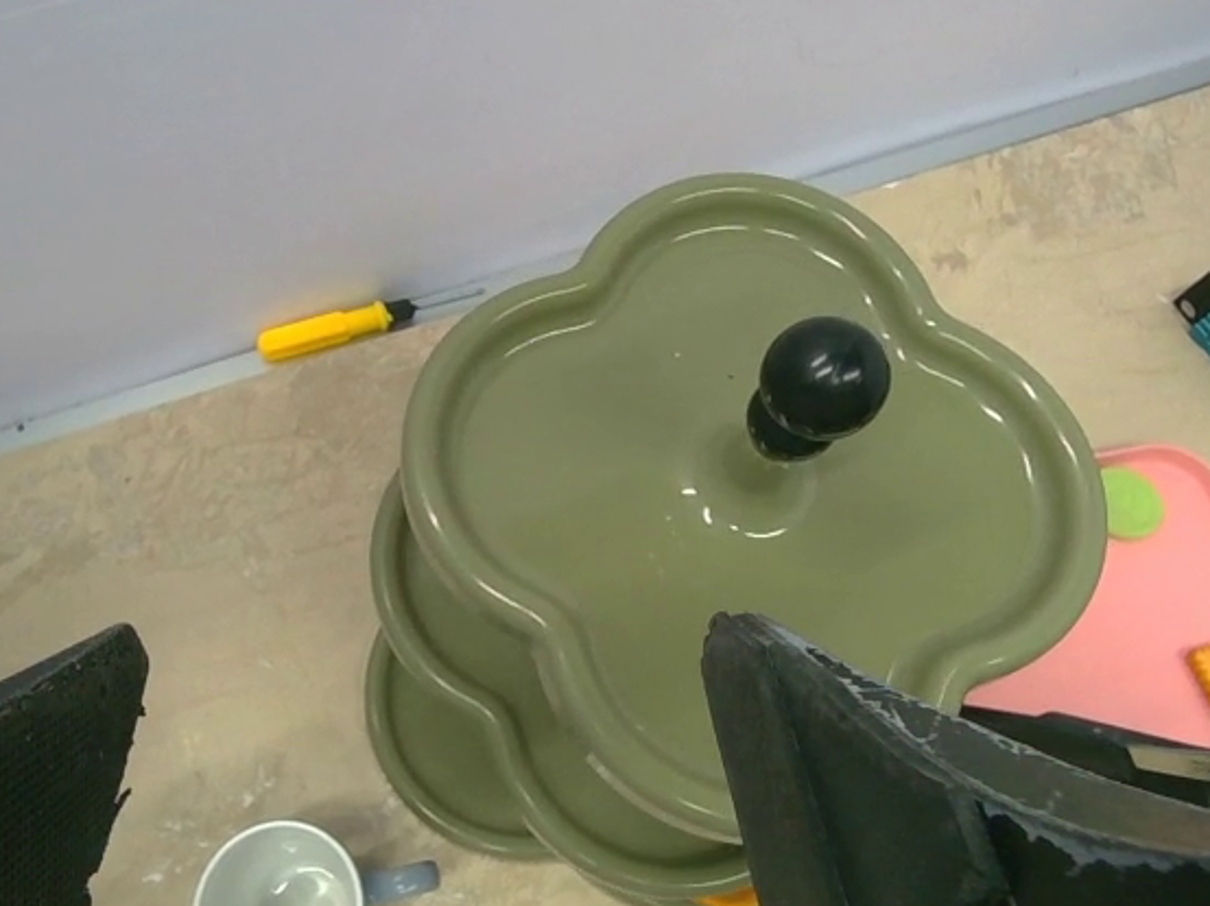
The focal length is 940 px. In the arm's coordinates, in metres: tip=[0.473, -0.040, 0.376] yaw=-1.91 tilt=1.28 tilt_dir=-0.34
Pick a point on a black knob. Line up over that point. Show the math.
Black knob: at (824, 378)
Spot straight below the gripper: (467, 834)
Offset right in the image ~ 0.088 m
Offset up in the image ~ 0.076 m
Image right, in the arm's axes = (cos(yaw), sin(yaw)) = (cos(-1.91), sin(-1.91)) = (-0.333, -0.943)
Image up, in the arm's axes = (-sin(yaw), cos(yaw)) = (0.943, -0.333)
Move = offset right * image right + offset up * image up = 0.088 * (-0.333, -0.943) + 0.076 * (0.943, -0.333) = (0.042, -0.108) m
New position = tip + move = (0.473, -0.040) + (0.042, -0.108) = (0.515, -0.148) m
Length of the move = sqrt(0.042**2 + (-0.108)**2) = 0.116 m
Lined up before the move (within 0.02 m)? 0.116 >= 0.02, so no
